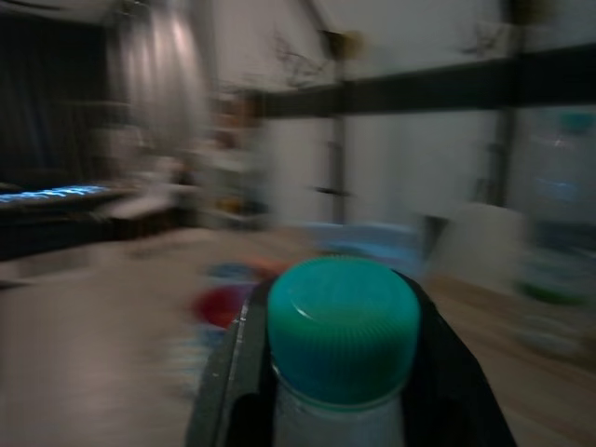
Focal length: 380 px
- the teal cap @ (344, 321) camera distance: 64 mm
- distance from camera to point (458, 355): 67 mm
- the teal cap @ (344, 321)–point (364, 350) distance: 6 mm
